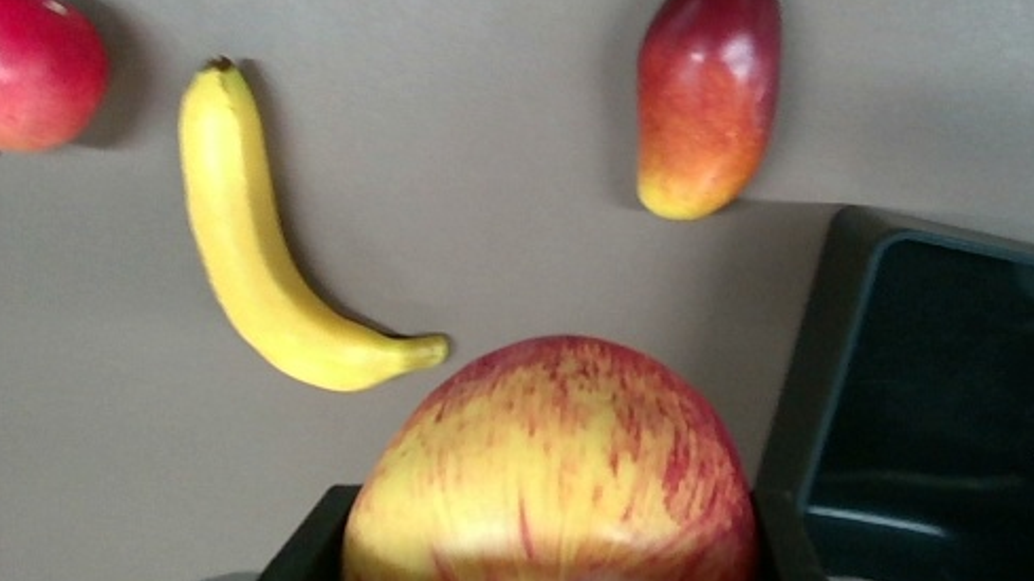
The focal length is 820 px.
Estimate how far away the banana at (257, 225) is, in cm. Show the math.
Actual size ~ 16.5 cm
Endpoints: (180, 124), (379, 384)
Size in pixels = sqrt((379 - 180)**2 + (384 - 124)**2) = 327 px
Depth = focal length * actual size / size in pixels = 820 * 16.5 / 327 = 41.4 cm
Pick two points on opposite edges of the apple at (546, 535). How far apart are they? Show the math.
Actual size ~ 6.4 cm
Endpoints: (345, 535), (753, 535)
Size in pixels = 753 - 345 = 408 px
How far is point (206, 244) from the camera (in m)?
0.410
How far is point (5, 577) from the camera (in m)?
0.508
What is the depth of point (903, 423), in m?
0.461
